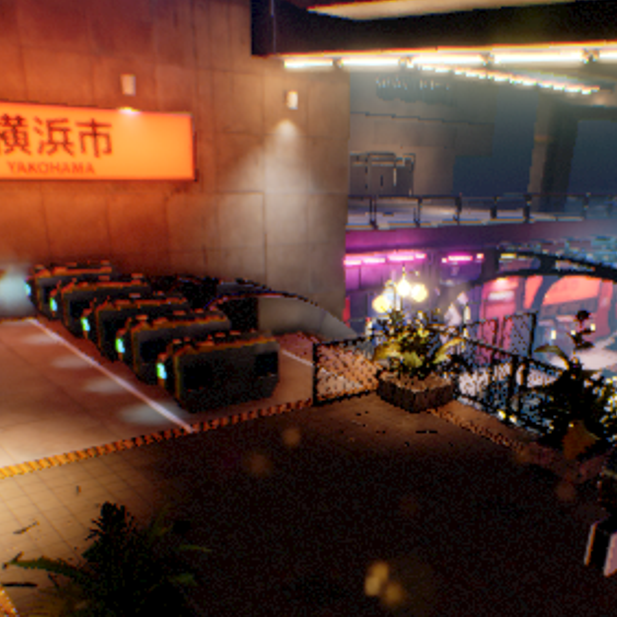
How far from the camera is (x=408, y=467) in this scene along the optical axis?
1046 cm

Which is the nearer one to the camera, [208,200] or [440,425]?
[440,425]

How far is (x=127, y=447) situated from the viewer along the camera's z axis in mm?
11108

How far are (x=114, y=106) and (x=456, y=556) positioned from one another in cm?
1477

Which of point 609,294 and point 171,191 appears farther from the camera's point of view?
point 609,294

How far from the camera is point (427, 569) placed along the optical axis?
7731 mm

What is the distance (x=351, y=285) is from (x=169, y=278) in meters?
10.8

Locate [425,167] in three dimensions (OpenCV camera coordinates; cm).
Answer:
(972, -1064, 5861)

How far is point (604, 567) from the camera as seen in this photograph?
3761 millimetres

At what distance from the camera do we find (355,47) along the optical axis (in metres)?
17.3

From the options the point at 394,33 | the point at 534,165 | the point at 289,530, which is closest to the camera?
the point at 289,530

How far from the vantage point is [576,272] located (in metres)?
24.9

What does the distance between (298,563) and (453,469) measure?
3462 mm

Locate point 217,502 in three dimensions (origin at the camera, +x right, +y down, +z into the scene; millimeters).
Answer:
(-1203, 2660, 9407)

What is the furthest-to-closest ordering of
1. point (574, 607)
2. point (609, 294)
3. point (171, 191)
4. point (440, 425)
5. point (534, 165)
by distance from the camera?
1. point (534, 165)
2. point (609, 294)
3. point (171, 191)
4. point (440, 425)
5. point (574, 607)

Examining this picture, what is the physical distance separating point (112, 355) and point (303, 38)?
9093mm

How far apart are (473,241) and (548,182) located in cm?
2004

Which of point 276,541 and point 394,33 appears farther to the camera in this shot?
point 394,33

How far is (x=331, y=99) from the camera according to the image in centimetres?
2247

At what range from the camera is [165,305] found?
15763 millimetres

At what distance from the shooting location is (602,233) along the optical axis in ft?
129

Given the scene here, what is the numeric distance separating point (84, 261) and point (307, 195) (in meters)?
6.90

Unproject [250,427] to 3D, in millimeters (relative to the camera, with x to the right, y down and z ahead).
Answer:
(-934, 2086, 11947)
